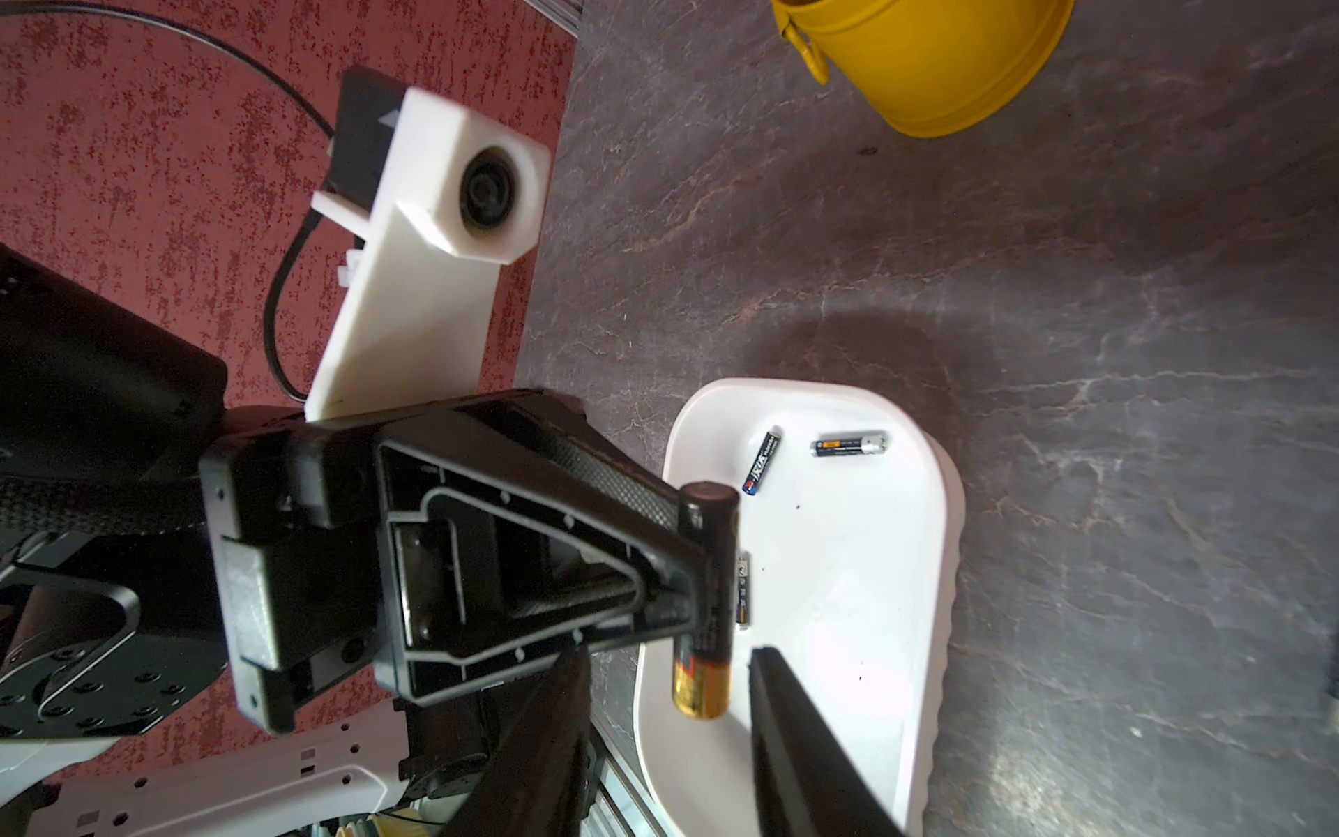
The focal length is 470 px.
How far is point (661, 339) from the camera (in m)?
0.421
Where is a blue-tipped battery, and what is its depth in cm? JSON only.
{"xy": [774, 434], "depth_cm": 31.2}
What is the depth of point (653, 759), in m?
0.292
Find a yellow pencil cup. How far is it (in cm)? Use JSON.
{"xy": [936, 59], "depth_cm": 20.9}
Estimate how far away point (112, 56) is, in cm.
42.4
